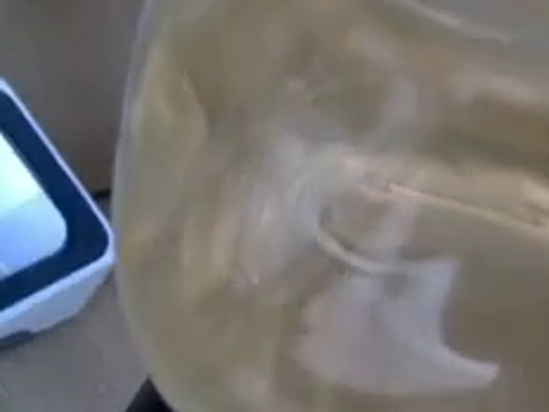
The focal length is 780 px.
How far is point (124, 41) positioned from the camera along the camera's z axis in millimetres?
503

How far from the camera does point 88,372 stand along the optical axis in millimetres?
383

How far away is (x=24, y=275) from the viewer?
0.319 metres

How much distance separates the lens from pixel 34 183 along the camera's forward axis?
33.8cm

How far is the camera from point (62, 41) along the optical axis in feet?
1.569

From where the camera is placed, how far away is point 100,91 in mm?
474

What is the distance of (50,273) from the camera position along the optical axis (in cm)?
32.4

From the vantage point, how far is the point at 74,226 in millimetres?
337

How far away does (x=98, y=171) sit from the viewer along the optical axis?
440mm
